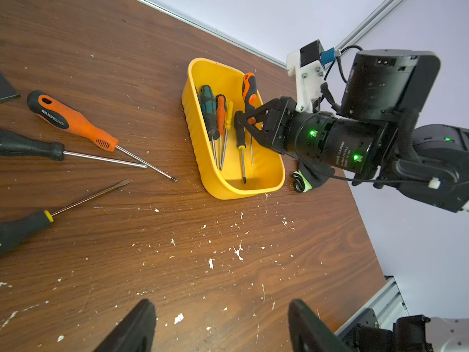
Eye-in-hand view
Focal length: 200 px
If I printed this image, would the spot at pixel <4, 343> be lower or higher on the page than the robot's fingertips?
lower
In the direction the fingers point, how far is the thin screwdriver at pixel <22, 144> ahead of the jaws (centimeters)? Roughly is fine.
roughly 15 centimeters
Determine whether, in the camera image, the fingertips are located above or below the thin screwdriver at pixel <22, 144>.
below
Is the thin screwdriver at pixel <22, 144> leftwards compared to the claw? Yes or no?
yes
